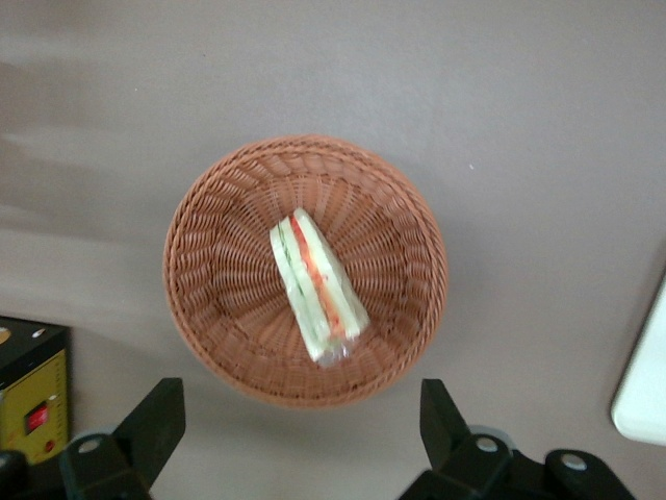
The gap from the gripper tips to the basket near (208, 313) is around 12.7 inches.
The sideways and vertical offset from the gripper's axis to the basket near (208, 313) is 5.1 inches to the left and 2.4 inches down.
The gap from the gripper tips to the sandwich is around 8.4 inches.
